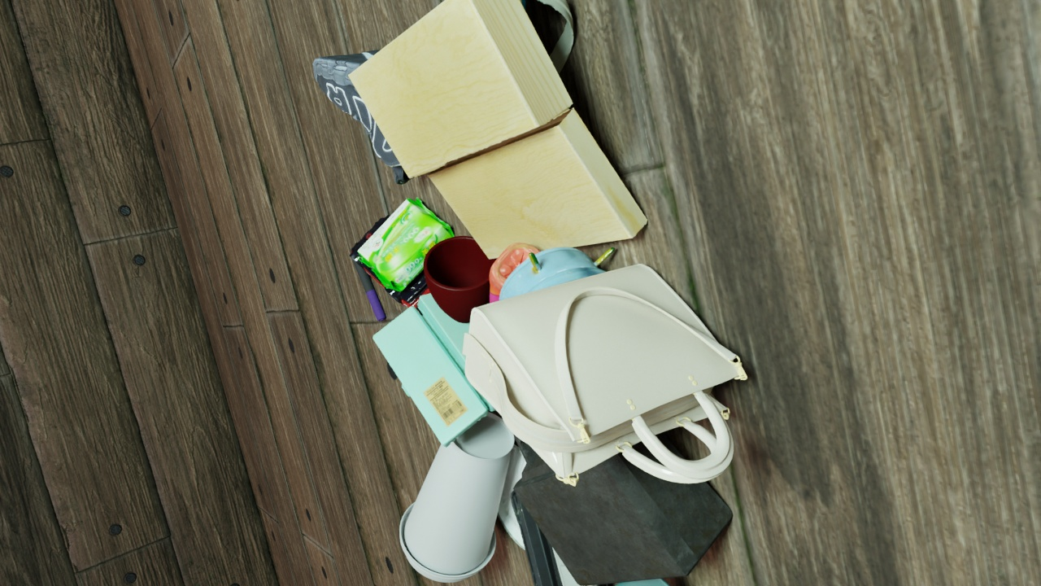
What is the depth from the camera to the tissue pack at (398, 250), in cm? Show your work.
Edge pixels: (434, 212), (375, 276)
Actual size across the line of sight: about 11.2 cm
Apparent size = sqrt((434 - 375)^2 + (276 - 212)^2) = 87 px
Focal length: about 750 px
Depth = focal length * actual size / apparent size = 750 * 11.2 / 87 = 96.6 cm
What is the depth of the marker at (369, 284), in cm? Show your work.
Edge pixels: (353, 255), (380, 321)
Actual size across the line of sight: about 11.8 cm
Apparent size = sqrt((380 - 353)^2 + (321 - 255)^2) = 71 px
Depth = focal length * actual size / apparent size = 750 * 11.8 / 71 = 124.6 cm
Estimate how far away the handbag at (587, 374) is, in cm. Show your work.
Edge pixels: (465, 374), (746, 374)
Actual size across the line of sight: about 22.0 cm
Apparent size = 746 - 465 = 281 px
Depth = focal length * actual size / apparent size = 750 * 22.0 / 281 = 58.7 cm
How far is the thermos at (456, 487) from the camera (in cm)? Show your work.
Edge pixels: (490, 412), (459, 580)
Actual size across the line of sight: about 22.0 cm
Apparent size = sqrt((490 - 459)^2 + (580 - 412)^2) = 171 px
Depth = focal length * actual size / apparent size = 750 * 22.0 / 171 = 96.5 cm
